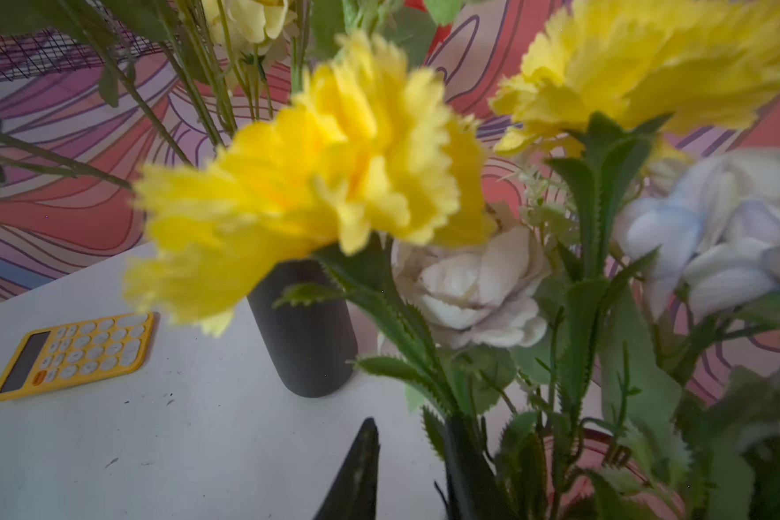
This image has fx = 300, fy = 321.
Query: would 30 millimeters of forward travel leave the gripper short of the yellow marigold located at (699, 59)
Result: Nope.
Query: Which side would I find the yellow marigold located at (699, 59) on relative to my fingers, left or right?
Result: Right.
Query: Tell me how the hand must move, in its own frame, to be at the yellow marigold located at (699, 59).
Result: 65 millimeters right, then 96 millimeters up, then 17 millimeters forward.
